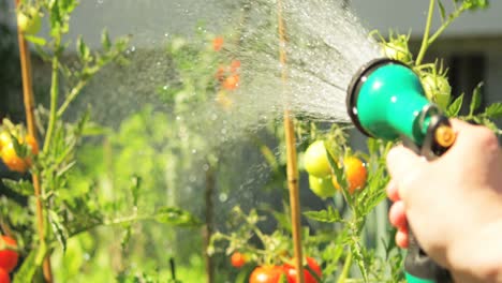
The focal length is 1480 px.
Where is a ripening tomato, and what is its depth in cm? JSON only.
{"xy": [353, 174], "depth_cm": 196.3}
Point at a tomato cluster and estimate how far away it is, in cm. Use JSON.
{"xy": [325, 174], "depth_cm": 199.6}
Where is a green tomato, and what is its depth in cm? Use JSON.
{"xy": [316, 160], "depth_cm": 198.0}
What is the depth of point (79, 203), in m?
2.133
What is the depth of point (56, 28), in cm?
210.5
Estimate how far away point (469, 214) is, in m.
1.451
